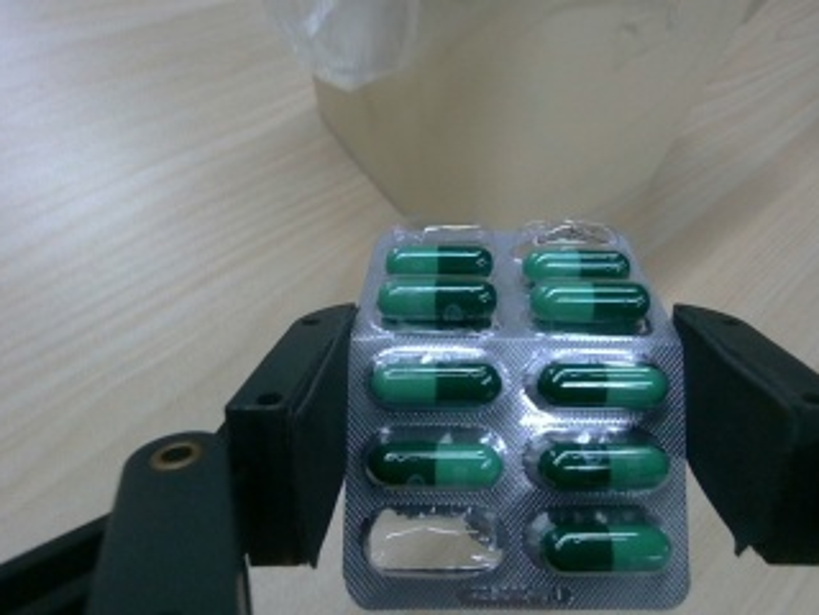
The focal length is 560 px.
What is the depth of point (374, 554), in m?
0.079
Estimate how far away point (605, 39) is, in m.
0.171
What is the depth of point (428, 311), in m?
0.089
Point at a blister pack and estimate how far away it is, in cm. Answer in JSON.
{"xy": [518, 416], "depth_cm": 8.5}
